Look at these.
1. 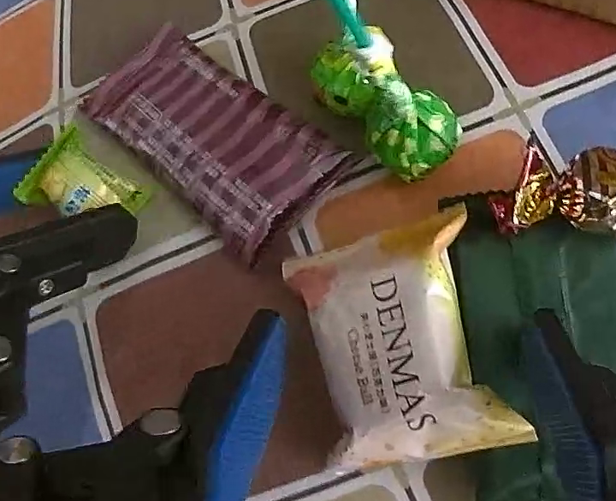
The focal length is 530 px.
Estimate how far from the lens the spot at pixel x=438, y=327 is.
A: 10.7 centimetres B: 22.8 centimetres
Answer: A
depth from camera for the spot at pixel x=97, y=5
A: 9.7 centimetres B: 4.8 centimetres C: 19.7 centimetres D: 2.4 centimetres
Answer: C
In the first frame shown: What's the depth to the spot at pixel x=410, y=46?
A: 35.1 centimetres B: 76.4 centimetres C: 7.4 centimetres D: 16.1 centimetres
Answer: D
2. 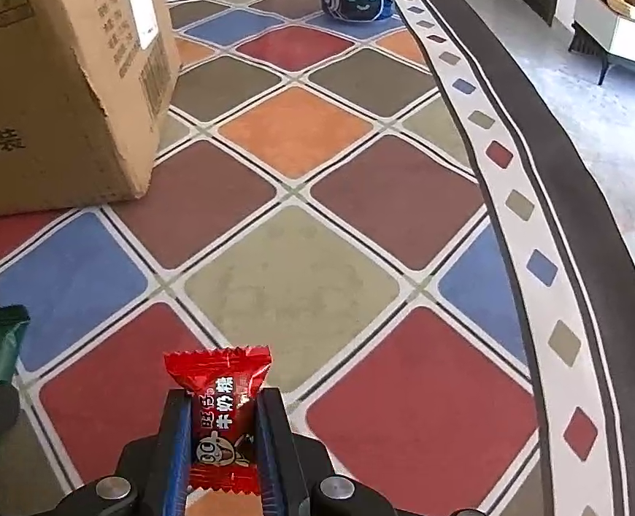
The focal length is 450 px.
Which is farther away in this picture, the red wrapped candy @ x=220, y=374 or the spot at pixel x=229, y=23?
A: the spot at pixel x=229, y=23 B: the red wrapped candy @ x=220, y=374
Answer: A
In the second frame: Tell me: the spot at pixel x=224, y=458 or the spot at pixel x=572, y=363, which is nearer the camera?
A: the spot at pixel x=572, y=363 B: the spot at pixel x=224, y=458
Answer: B
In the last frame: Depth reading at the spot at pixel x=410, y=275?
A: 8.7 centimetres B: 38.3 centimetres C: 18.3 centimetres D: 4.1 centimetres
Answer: C
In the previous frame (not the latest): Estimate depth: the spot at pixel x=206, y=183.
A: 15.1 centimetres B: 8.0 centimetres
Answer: A
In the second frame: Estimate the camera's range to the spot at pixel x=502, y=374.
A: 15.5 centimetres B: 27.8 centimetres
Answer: A
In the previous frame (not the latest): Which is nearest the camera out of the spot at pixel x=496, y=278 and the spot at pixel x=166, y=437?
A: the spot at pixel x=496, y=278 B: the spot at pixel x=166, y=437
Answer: B
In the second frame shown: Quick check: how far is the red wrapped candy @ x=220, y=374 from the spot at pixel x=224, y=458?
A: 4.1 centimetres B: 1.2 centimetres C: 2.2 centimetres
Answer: C
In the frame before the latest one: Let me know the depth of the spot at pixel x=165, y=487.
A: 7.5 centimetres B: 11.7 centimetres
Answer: A
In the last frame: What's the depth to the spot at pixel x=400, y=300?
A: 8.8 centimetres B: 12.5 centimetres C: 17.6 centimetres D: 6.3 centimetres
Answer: C
